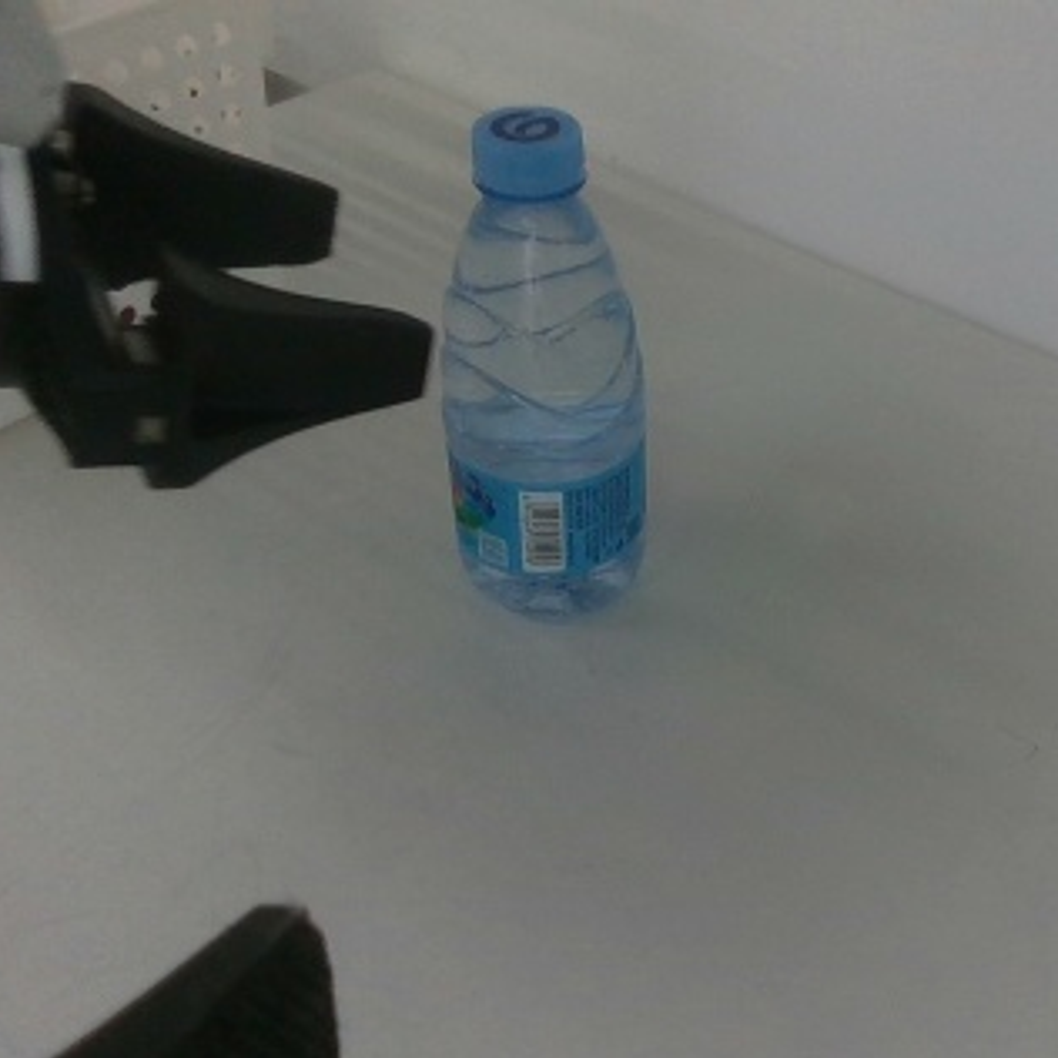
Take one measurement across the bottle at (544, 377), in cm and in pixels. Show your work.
Actual size ≈ 16.6 cm
Endpoints: (544, 108), (544, 614)
Apparent size = 614 - 108 = 506 px
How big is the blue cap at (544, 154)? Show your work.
Actual size ≈ 3.1 cm
Endpoints: (473, 154), (584, 154)
Apparent size = 584 - 473 = 111 px
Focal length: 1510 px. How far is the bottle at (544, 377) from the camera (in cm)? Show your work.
Depth = focal length * actual size / apparent size = 1510 * 16.6 / 506 = 49.5 cm
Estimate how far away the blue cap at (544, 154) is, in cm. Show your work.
Depth = focal length * actual size / apparent size = 1510 * 3.1 / 111 = 42.2 cm
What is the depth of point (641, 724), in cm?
49.4
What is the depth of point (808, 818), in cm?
46.7
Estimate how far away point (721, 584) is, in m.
0.547
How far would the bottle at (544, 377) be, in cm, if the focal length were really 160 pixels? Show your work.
Depth = focal length * actual size / apparent size = 160 * 16.6 / 506 = 5.2 cm
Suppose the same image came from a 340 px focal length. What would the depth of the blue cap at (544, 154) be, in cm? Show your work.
Depth = focal length * actual size / apparent size = 340 * 3.1 / 111 = 9.5 cm
